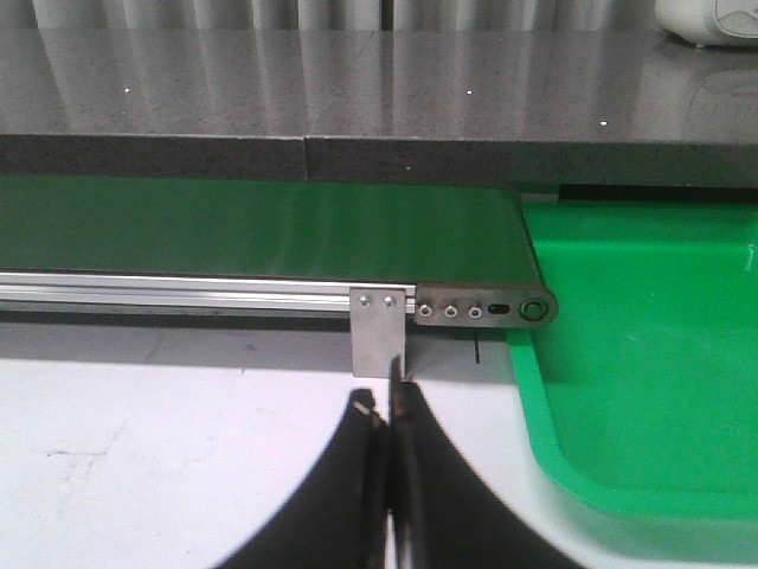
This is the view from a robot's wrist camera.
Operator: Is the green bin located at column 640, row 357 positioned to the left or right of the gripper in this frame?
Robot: right
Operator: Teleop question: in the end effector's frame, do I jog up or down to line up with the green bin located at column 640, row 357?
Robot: down
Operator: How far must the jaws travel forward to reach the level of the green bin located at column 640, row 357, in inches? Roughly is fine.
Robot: 10 in
